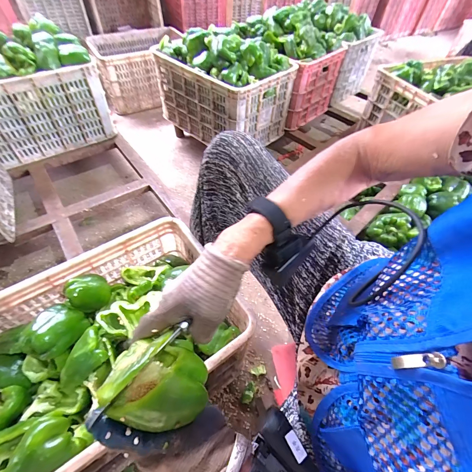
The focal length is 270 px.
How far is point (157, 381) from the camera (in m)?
0.230
